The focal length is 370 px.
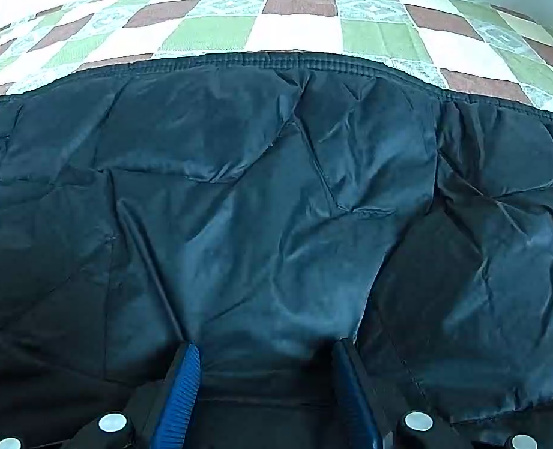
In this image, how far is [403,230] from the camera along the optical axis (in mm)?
147

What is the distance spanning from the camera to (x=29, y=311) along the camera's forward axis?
0.122m

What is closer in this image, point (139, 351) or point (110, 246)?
point (139, 351)

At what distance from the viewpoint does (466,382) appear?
4.21 inches

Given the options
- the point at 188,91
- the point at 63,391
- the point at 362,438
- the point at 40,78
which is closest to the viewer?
the point at 362,438

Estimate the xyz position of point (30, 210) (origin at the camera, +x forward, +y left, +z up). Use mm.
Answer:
(150, 118, 10)

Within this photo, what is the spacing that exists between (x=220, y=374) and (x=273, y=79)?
142 millimetres

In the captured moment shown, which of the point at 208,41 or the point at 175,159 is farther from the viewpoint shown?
the point at 208,41

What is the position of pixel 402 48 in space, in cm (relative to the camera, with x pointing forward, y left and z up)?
(35.2, -13.6, 19.3)

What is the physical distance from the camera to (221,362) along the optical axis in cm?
11.8

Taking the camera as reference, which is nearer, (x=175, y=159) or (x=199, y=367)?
(x=199, y=367)

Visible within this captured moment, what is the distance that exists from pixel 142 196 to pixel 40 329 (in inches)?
2.74

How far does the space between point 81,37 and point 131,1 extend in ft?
0.504

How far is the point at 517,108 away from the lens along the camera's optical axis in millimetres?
187

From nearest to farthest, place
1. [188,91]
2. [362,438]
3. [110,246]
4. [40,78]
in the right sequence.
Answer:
[362,438] < [110,246] < [188,91] < [40,78]

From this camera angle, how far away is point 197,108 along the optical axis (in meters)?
0.172

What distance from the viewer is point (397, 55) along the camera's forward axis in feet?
1.112

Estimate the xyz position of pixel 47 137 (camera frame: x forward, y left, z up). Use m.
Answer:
(0.176, 0.128, 0.052)

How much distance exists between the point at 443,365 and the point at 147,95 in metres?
0.187

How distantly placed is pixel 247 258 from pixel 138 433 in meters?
0.076

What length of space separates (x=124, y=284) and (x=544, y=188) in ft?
0.662

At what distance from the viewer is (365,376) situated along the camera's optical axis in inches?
3.63

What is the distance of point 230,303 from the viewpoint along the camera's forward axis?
0.412ft
